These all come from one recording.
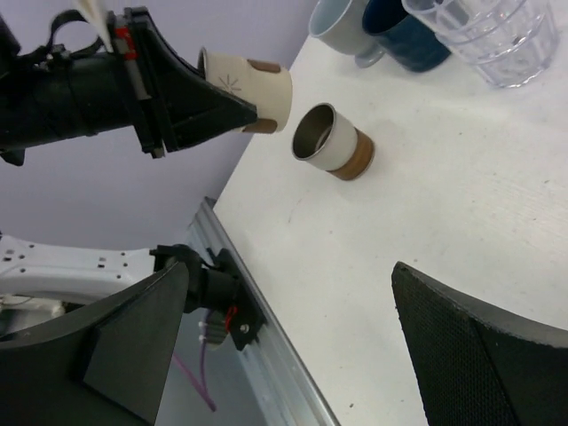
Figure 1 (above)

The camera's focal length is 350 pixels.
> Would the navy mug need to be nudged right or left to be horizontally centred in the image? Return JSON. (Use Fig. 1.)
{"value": "left"}
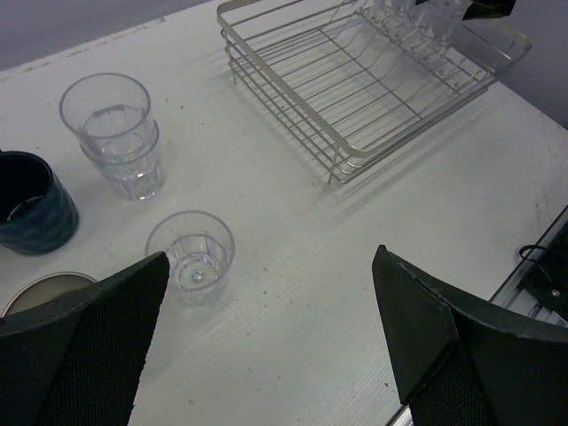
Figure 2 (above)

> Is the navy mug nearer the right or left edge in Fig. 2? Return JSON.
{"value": "left"}
